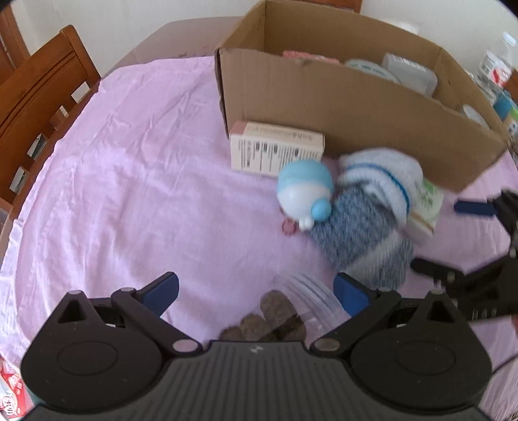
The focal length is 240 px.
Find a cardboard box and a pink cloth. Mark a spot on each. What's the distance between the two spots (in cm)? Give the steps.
Cardboard box: pixel (261, 148), depth ≈ 19.5 cm
Pink cloth: pixel (139, 195), depth ≈ 21.1 cm
Gap across the image ≈ 12.2 cm
Depth gap = 21.1 − 19.5 = 1.6 cm
Distance = √(gap across the image² + depth gap²) = √(12.2² + 1.6²) = 12.3 cm
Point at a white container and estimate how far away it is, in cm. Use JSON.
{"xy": [418, 78], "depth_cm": 24.5}
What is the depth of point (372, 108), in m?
0.16
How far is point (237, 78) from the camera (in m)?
0.17
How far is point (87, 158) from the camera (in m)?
0.23
